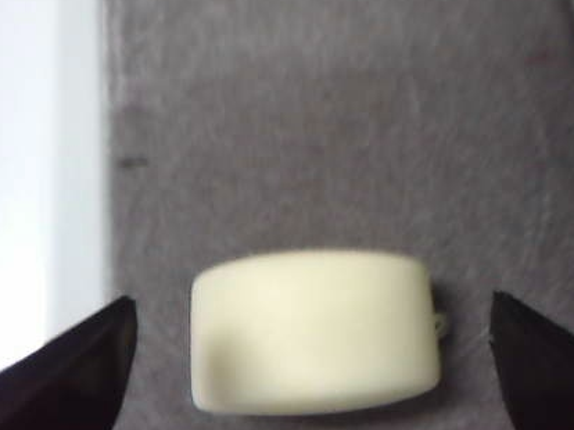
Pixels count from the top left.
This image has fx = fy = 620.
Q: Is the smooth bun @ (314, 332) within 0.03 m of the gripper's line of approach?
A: Yes.
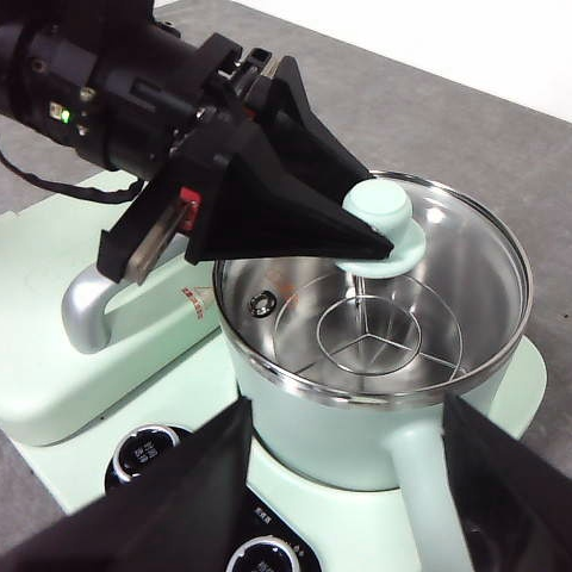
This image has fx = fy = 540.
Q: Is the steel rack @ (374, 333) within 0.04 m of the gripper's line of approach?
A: No.
